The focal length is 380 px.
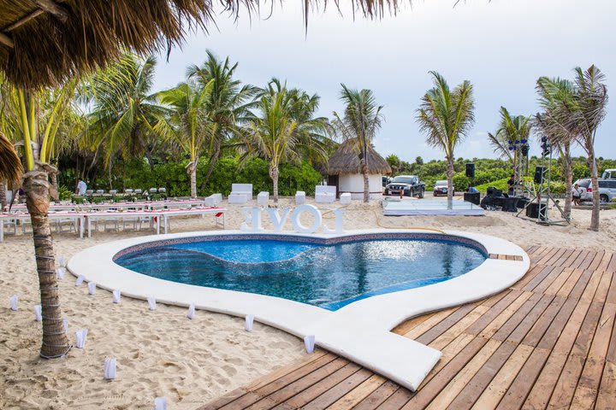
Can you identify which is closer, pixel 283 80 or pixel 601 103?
pixel 601 103

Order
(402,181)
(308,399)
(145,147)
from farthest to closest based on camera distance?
(402,181), (145,147), (308,399)

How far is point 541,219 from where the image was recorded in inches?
516

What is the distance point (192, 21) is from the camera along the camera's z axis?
2885 millimetres

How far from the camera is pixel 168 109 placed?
2025 centimetres

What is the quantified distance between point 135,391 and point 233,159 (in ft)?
66.3

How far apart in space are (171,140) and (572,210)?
18.4 m

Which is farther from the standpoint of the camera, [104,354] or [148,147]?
[148,147]

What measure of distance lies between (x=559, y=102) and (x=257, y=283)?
1050 cm

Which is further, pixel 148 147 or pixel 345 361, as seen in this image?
pixel 148 147

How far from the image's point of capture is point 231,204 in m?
18.2

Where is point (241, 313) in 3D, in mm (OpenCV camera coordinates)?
(-744, 1215, 4312)

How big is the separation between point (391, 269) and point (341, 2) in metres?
5.97

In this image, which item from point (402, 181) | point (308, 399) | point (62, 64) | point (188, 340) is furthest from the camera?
point (402, 181)

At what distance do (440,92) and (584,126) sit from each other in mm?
4623

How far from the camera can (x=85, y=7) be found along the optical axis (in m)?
2.56

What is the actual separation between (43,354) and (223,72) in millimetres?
19990

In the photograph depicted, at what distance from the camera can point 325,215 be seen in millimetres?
15008

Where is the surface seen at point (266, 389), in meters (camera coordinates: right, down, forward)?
(-0.29, 1.30, 2.71)

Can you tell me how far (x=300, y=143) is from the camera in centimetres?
2208

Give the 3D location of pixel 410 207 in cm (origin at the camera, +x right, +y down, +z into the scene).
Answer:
(407, 12, 1529)

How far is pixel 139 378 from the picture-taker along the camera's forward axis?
2.96 metres

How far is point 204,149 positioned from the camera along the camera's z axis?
20.3m
